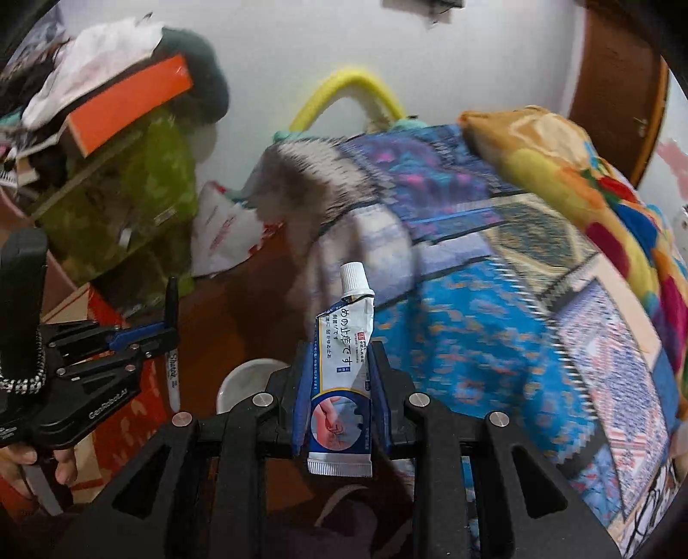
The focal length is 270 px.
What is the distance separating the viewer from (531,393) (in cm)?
18.5

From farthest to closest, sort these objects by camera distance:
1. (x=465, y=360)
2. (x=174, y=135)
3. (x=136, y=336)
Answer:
(x=174, y=135)
(x=465, y=360)
(x=136, y=336)

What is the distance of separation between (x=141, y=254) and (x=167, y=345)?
639mm

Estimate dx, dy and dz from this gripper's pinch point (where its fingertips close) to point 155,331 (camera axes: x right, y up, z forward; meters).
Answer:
(-0.151, -0.002, 0.051)

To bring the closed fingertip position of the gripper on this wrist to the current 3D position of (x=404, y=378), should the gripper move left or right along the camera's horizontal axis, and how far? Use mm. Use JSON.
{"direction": "right", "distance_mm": 23}

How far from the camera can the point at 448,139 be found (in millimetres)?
516

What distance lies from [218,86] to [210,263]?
0.590 metres

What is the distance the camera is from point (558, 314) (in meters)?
0.225

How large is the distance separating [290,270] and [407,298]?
0.649 metres

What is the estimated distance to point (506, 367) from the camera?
20.8cm

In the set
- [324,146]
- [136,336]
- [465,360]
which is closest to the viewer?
[136,336]

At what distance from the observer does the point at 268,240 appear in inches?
37.70

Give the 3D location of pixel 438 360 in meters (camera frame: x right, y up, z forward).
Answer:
(0.099, -0.073, 0.235)

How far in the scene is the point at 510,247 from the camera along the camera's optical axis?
29.3 centimetres

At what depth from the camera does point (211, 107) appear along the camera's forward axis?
2.059ft

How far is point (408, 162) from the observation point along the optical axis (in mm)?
363

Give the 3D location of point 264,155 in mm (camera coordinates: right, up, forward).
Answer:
(-136, 245, 448)

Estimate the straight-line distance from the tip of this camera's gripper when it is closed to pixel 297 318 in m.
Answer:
0.652

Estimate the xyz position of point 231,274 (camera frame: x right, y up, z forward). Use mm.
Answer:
(-361, 38, 872)

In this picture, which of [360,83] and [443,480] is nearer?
[443,480]

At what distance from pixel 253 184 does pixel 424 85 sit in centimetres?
109.6

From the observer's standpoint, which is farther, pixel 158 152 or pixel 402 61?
pixel 402 61

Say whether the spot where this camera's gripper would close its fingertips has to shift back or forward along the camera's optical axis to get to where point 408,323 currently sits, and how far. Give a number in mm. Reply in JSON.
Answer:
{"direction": "forward", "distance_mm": 137}

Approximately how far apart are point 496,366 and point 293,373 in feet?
0.704

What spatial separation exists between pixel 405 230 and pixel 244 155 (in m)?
0.894

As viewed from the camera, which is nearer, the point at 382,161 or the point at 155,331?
the point at 155,331

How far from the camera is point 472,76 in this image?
0.998 metres
